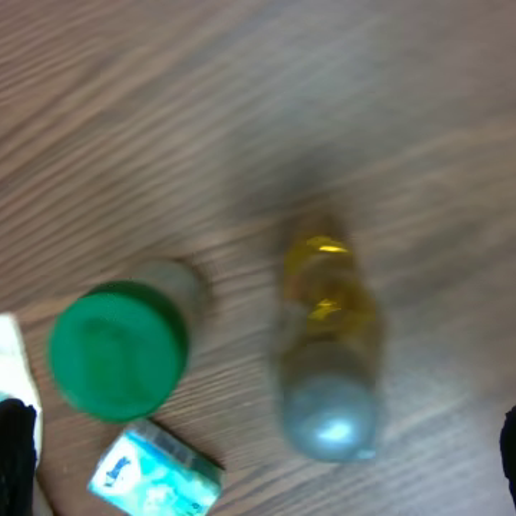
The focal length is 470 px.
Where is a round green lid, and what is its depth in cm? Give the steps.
Pixel: (116, 344)
Edge pixels: (50, 361), (186, 349)
Apparent span = sqrt((186 - 50)^2 + (361 - 349)^2) = 137 px
Real span ≈ 6.5 cm
Depth = focal length * real span / apparent span = 470 * 6.5 / 137 = 22.3 cm
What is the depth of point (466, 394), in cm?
30.2
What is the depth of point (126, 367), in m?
0.220
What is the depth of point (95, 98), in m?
0.280
